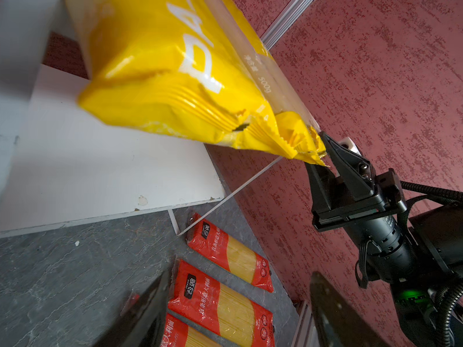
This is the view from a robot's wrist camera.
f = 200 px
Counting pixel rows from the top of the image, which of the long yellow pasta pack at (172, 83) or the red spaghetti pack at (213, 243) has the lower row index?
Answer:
the long yellow pasta pack
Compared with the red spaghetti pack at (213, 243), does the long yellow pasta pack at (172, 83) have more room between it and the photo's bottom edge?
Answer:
yes
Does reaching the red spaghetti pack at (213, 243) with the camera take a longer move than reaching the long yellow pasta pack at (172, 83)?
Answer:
yes
